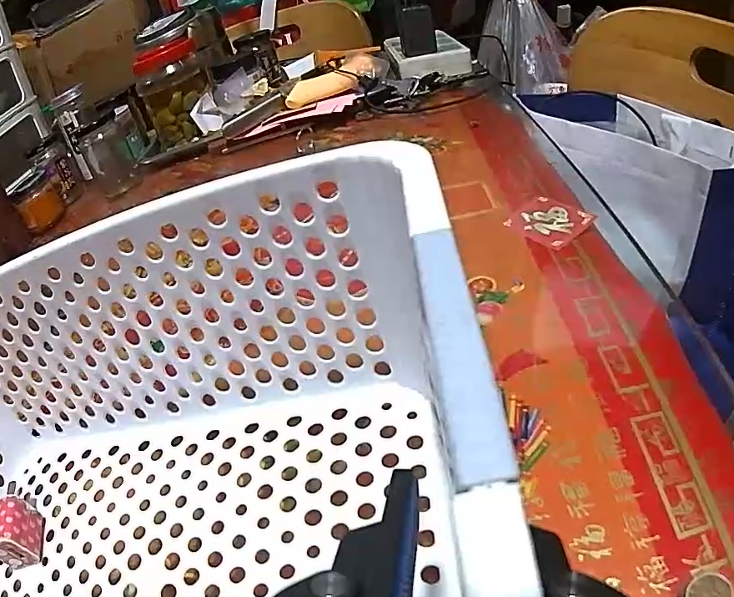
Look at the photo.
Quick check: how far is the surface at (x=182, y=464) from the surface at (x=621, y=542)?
approx. 0.195 metres
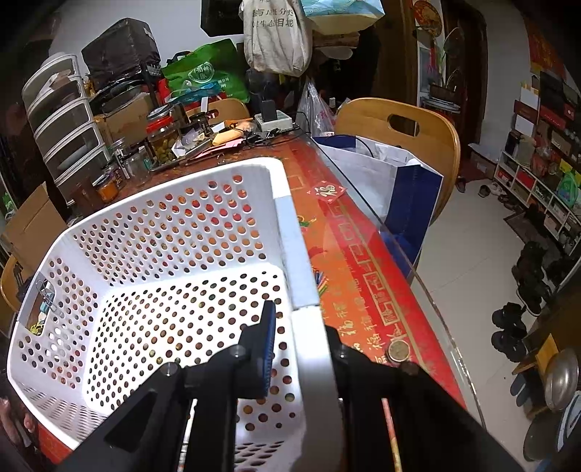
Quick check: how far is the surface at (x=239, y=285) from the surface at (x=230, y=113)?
approx. 1.026 metres
